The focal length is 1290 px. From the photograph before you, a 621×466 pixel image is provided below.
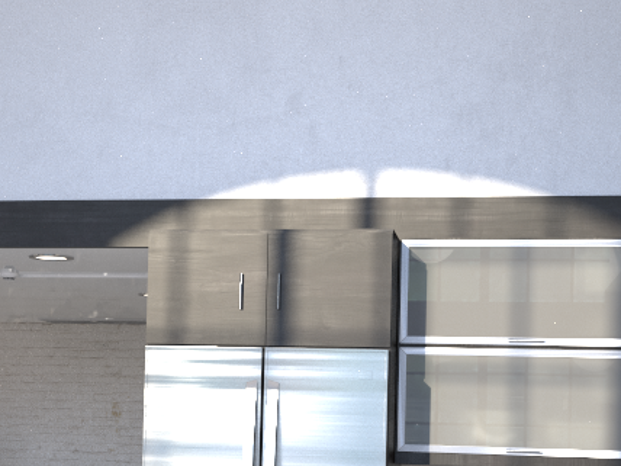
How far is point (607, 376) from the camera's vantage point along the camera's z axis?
456 cm

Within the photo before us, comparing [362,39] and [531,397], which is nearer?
[531,397]

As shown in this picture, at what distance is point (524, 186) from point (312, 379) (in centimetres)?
125

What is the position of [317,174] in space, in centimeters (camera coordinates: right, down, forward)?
(2, -23, 517)

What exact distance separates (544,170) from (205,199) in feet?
4.36

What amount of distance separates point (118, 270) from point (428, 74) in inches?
95.8

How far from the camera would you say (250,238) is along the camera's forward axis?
454 centimetres

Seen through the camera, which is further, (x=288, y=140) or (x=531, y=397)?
(x=288, y=140)

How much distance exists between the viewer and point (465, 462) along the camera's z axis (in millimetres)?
4594

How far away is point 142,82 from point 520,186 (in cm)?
158

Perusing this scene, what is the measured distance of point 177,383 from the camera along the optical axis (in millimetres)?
4441

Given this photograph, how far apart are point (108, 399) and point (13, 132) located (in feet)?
20.2

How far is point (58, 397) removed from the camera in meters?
11.3

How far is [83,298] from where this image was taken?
8.69m

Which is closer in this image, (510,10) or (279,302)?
(279,302)

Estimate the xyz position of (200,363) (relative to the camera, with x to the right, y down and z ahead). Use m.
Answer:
(-0.38, 0.45, 4.44)

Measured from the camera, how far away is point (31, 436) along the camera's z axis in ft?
36.9

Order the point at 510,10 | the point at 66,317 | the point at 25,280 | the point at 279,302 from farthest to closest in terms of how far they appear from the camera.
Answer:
the point at 66,317
the point at 25,280
the point at 510,10
the point at 279,302

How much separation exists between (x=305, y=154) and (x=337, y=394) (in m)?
1.20

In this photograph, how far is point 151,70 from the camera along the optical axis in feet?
17.5

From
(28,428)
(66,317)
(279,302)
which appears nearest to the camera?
(279,302)

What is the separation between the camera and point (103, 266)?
6.71 m

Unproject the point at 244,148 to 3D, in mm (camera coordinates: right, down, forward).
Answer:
(-268, -335, 5228)
